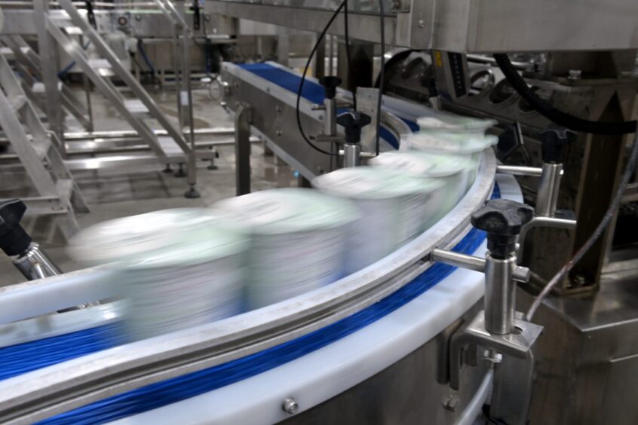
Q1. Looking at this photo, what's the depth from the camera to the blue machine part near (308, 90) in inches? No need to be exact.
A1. 82 inches or so.

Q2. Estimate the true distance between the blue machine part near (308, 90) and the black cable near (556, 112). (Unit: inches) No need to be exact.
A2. roughly 31 inches

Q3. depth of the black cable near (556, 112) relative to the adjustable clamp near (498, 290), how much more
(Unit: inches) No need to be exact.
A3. Around 21 inches deeper.

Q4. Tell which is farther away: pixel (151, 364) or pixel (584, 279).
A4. I think pixel (584, 279).

